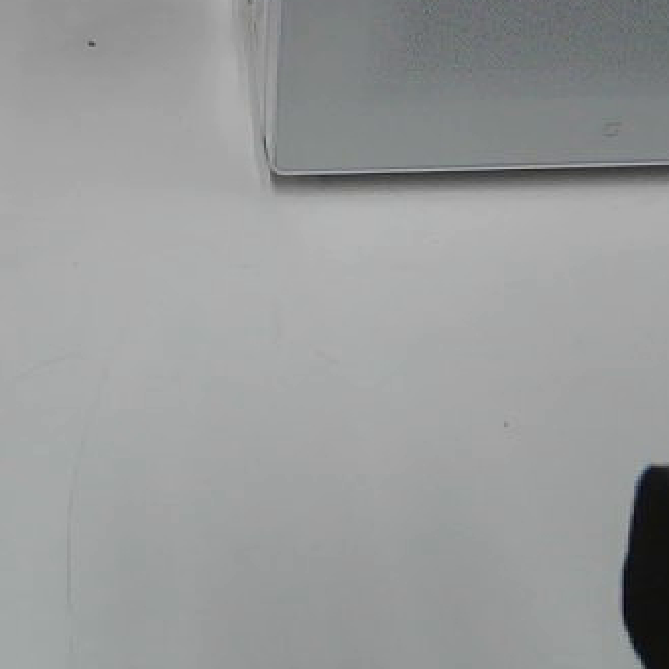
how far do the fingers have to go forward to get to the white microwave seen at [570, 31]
approx. 38.6 cm
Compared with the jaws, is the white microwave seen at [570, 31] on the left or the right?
right
